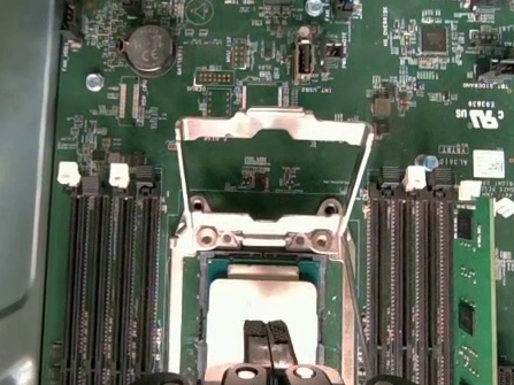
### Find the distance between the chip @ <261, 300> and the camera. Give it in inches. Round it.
7 inches.

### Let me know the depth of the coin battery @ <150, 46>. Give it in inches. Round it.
8 inches.

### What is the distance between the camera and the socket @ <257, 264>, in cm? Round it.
18 centimetres.

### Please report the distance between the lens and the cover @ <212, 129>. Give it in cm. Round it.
14 centimetres.

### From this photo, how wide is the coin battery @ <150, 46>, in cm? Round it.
2 centimetres.

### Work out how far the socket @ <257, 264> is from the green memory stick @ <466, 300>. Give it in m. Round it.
0.08 metres.

